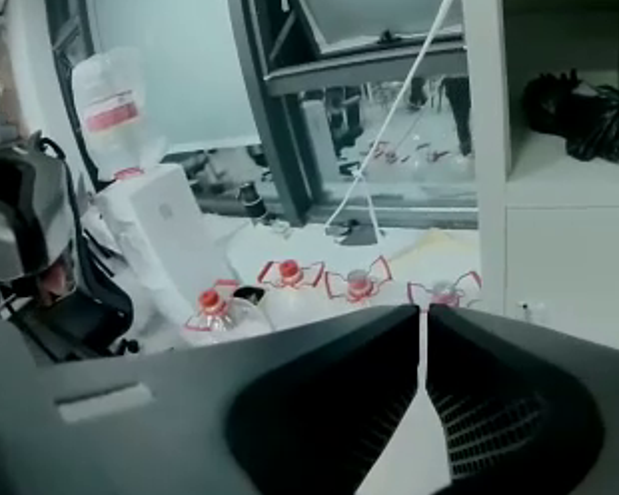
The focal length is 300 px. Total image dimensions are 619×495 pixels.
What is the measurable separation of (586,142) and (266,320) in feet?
3.272

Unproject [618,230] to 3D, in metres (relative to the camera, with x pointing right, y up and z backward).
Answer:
(0.316, -0.004, -0.211)

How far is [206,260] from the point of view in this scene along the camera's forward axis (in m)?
1.345

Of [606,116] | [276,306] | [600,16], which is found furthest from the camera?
[276,306]

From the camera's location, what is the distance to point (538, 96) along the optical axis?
0.984 feet

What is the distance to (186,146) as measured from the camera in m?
1.754

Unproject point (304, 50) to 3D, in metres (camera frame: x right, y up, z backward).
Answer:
(-0.082, 0.899, -1.264)

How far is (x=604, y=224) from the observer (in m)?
0.217

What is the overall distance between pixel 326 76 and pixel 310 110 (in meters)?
0.314

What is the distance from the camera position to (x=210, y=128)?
1.548 metres

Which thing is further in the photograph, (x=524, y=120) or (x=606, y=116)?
(x=524, y=120)

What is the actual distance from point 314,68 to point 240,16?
0.371m

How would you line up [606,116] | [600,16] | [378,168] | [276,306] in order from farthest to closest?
1. [378,168]
2. [276,306]
3. [600,16]
4. [606,116]

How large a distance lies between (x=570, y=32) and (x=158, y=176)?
1.328m

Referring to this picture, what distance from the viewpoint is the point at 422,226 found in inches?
45.25

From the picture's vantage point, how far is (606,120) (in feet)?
0.631

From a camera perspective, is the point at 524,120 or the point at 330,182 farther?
the point at 330,182

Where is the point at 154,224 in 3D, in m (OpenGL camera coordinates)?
(-0.566, 0.062, -1.150)

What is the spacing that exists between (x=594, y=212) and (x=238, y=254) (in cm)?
140.8

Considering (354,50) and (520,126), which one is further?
(354,50)

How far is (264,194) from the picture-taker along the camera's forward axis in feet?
5.245

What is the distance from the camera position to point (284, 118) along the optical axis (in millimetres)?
1302

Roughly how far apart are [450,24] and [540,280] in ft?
3.433
